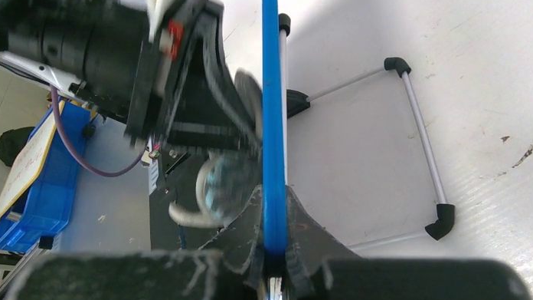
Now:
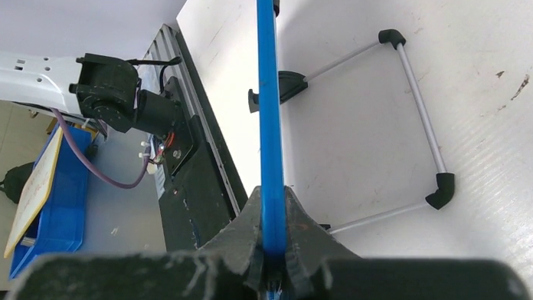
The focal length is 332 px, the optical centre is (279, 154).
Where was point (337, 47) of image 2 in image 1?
[347, 75]
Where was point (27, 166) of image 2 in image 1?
[24, 132]
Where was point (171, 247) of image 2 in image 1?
[158, 245]
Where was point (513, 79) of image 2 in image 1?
[517, 146]
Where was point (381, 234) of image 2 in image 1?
hidden
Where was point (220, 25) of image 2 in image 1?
[233, 27]
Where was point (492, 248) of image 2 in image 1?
out of view
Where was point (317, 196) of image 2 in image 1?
hidden
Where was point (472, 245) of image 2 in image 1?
out of view
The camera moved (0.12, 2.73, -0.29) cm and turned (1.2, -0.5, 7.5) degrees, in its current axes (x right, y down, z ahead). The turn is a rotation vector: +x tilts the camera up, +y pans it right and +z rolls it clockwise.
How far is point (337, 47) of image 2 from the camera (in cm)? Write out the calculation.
Match in image 1: (347, 75)
Lens distortion: small
With the camera's turn undone = (347, 75) rotated by (-1.2, 0.5, -7.5) degrees = (339, 74)
Shift in y = 74 − 47 = 27 px
Pixels from centre = 74 − 154 = -80 px
Depth = (focal length × move down − pixels from centre × move ahead) / shift = (332 × 2.73 − (-80) × (-0.29)) / 27 = (906.36 − 23.2) / 27 = 883.16 / 27 = 32.7 cm
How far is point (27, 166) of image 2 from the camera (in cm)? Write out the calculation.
Match in image 1: (24, 132)
Lens distortion: small
With the camera's turn undone = (24, 132) rotated by (-1.2, 0.5, -7.5) degrees = (28, 172)
Shift in y = 172 − 166 = 6 px, too small to triangulate
Depth ≈ 189.3 cm
